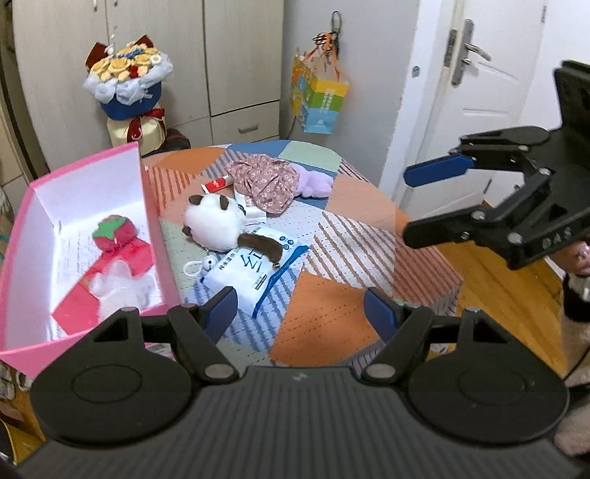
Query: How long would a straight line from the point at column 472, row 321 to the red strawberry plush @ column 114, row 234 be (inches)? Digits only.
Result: 15.4
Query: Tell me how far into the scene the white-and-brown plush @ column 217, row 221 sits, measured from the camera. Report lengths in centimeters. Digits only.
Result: 32.2
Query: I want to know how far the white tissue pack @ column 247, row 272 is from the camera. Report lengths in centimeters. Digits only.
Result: 31.4
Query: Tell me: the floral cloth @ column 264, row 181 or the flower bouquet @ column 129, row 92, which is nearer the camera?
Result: floral cloth
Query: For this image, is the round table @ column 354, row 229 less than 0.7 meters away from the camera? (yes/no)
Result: yes
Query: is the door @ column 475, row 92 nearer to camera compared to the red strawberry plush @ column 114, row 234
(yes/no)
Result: no
